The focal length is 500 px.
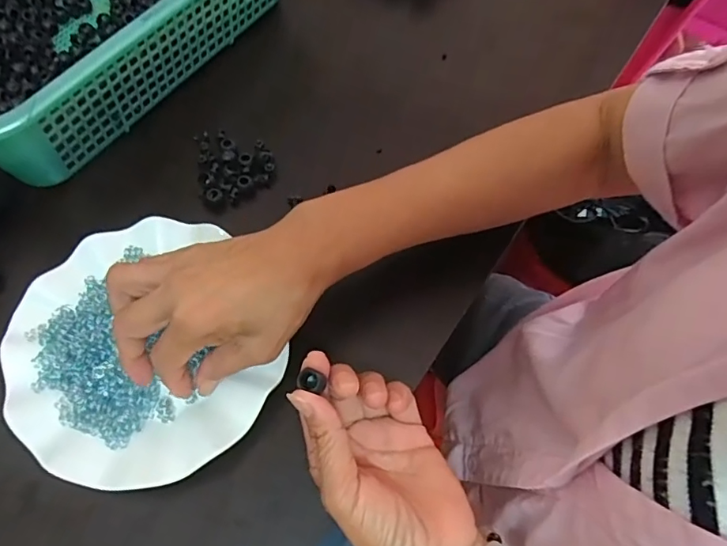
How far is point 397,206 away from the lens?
0.312 meters

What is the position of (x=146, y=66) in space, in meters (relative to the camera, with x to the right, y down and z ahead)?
(-0.180, -0.171, 0.398)

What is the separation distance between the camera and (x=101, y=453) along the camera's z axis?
30.0 centimetres

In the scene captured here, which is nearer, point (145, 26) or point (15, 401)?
point (15, 401)

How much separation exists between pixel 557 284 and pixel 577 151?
44.3cm

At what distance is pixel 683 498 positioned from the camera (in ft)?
0.625

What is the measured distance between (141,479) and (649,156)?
1.166ft

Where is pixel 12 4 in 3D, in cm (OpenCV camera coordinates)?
(-34.7, -26.5, 46.2)

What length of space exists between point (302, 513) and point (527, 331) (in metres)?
0.219

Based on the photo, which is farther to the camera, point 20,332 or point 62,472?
point 20,332

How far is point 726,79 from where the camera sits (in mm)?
266

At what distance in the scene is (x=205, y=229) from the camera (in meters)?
0.370

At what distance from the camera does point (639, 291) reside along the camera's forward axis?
33.5 centimetres

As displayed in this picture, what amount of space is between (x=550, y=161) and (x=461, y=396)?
20.6 centimetres

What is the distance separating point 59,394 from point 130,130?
23.8cm

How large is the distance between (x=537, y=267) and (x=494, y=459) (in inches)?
17.22

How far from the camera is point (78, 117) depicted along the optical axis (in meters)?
0.367

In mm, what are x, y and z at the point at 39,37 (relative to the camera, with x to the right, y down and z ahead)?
(-316, -230, 460)

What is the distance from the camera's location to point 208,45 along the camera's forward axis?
0.454 metres

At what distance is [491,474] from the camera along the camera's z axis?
1.145 ft

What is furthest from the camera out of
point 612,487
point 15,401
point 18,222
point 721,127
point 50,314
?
point 18,222

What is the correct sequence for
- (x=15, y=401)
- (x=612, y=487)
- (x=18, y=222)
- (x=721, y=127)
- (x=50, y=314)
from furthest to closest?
(x=18, y=222) > (x=50, y=314) > (x=15, y=401) > (x=721, y=127) > (x=612, y=487)

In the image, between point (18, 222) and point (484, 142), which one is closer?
point (484, 142)
